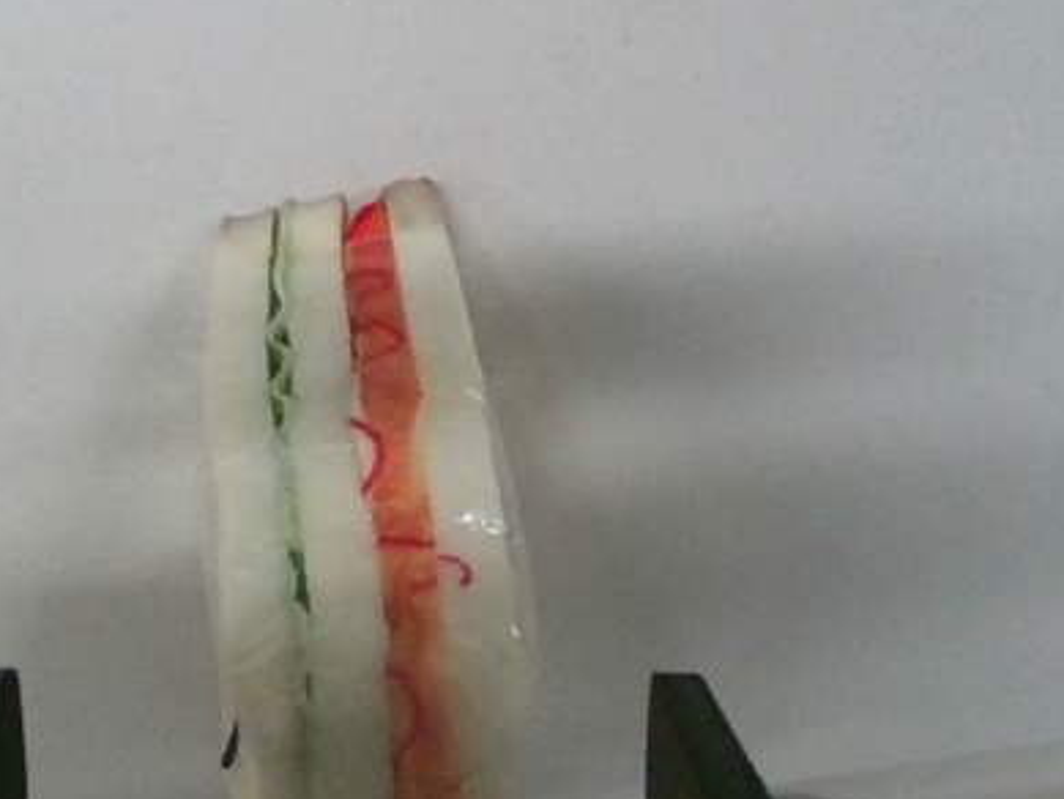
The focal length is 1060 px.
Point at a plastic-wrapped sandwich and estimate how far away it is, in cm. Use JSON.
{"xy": [376, 655], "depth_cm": 16.3}
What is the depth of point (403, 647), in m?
0.163
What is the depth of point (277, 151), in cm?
22.3
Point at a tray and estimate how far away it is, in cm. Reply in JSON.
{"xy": [819, 31], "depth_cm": 22.5}
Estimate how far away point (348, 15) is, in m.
0.218
